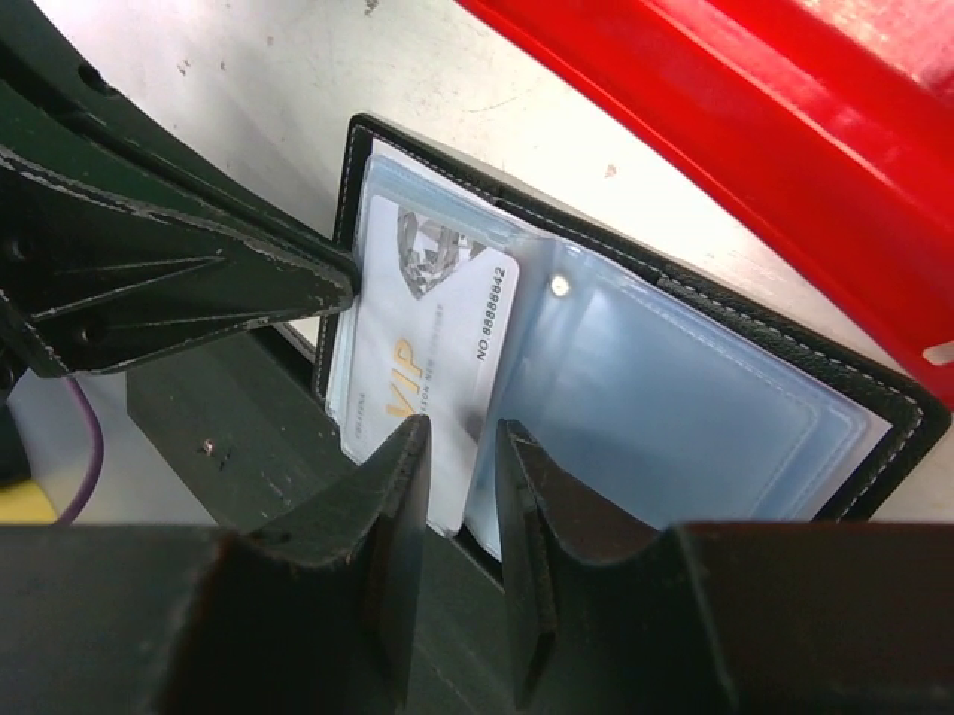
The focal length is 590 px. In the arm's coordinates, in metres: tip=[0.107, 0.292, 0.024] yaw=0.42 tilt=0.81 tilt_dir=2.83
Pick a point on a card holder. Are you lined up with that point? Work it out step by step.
Card holder: at (650, 376)
Where the gripper would land, going straight down: (499, 407)
Error right in the image ≈ 0.039 m
Error up in the image ≈ 0.018 m
Image right, in the arm's axes = (cos(yaw), sin(yaw)) = (cos(0.42), sin(0.42)) = (0.913, 0.408)
Image up, in the arm's axes = (-sin(yaw), cos(yaw)) = (-0.408, 0.913)
Move = error right × image right + error up × image up = 0.039 × (0.913, 0.408) + 0.018 × (-0.408, 0.913) = (0.028, 0.032) m
New position = tip + move = (0.107, 0.292) + (0.028, 0.032) = (0.135, 0.324) m
Distance to move = √(0.028² + 0.032²) = 0.043 m
Lined up (within 0.02 m)? 0.043 ≥ 0.02, so no
